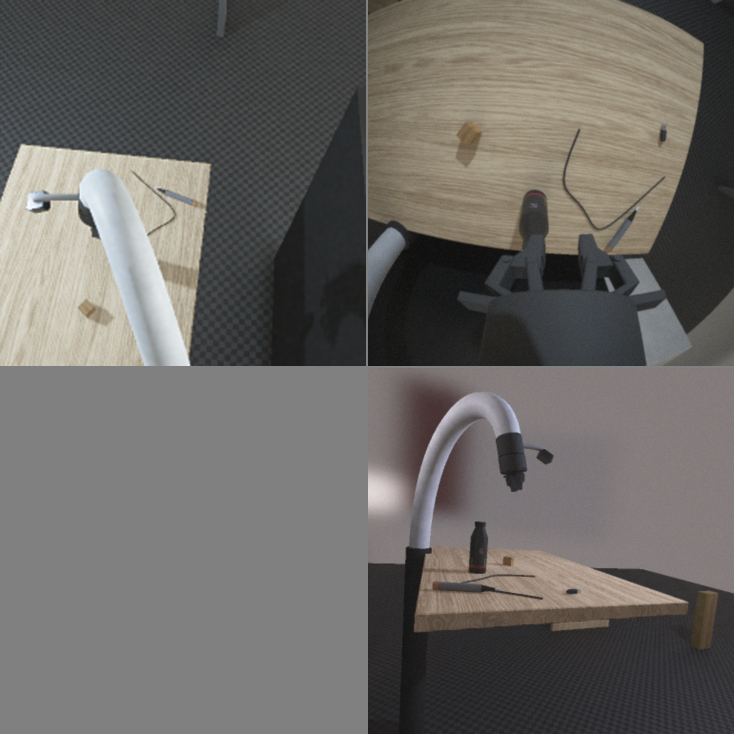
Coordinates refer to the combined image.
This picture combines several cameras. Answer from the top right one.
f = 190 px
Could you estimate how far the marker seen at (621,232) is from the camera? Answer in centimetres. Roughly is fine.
approx. 40 cm
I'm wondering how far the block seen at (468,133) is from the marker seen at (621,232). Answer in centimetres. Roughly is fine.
approx. 37 cm
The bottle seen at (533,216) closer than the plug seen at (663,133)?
yes
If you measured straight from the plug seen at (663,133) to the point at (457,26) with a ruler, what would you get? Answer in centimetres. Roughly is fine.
approx. 45 cm
